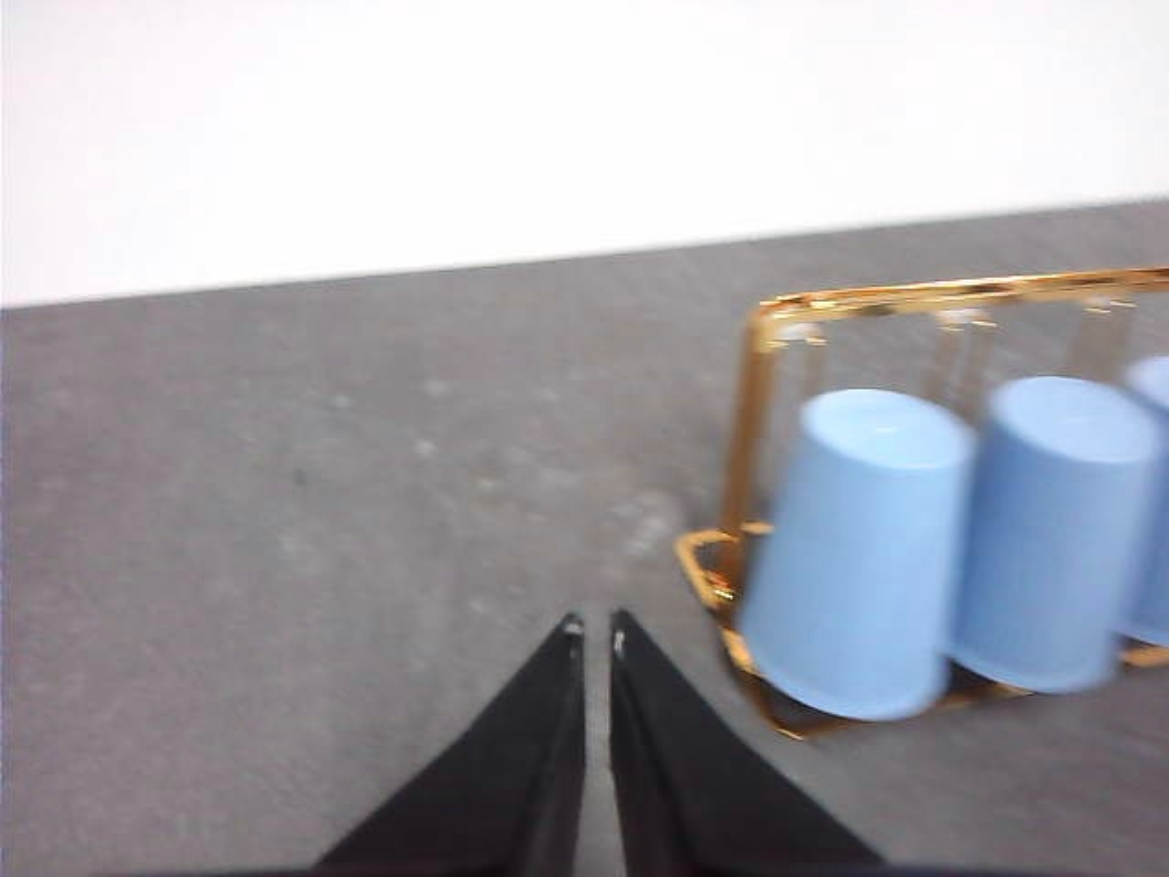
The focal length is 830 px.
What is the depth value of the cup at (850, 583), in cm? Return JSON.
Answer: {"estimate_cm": 30.3}
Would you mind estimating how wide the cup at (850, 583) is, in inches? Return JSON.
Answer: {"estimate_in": 2.8}
